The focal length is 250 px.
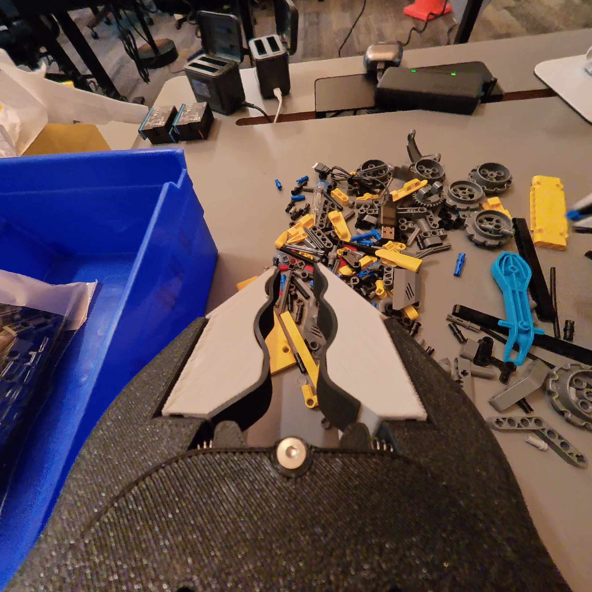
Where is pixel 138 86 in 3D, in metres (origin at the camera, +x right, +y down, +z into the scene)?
(-1.341, -1.779, 2.112)

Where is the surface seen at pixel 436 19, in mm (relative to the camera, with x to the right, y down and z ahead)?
(1210, -2381, 2139)

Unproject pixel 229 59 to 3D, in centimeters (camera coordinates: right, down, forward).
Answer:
(-9.6, -33.9, 35.6)

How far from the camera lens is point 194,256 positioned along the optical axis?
0.650ft

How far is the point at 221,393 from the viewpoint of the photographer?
0.07 metres

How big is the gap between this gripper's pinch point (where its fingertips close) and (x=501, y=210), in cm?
22.9

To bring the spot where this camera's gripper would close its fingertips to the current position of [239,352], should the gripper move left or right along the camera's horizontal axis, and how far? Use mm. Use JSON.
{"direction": "left", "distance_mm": 18}

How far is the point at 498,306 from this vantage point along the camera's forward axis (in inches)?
8.03

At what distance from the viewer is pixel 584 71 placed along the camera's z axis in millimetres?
332

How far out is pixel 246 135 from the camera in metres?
0.35

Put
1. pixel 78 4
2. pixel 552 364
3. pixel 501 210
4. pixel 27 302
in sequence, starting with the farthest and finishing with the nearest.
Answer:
pixel 78 4, pixel 501 210, pixel 27 302, pixel 552 364

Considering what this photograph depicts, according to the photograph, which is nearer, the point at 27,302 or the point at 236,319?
the point at 236,319

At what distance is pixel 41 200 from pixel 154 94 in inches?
100.77

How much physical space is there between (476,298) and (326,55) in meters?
2.69

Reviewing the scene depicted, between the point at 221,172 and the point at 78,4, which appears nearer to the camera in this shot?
the point at 221,172

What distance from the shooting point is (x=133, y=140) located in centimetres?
40.3

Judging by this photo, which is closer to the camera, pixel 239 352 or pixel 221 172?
pixel 239 352

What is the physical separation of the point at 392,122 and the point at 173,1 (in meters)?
1.74

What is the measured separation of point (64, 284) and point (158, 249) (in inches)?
6.39

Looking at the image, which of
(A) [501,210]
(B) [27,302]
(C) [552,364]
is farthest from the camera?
(A) [501,210]

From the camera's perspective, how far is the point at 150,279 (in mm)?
140

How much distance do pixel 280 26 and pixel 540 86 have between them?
37.8 centimetres

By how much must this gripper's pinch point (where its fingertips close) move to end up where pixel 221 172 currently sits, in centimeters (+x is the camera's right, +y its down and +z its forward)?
(-9.5, -14.5, 16.7)

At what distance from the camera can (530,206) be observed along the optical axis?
24.6 centimetres

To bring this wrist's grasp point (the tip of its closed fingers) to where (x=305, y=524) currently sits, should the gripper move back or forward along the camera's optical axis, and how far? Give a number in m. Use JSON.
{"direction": "back", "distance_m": 0.110}

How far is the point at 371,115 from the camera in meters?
0.34

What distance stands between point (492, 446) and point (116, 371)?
0.14 meters
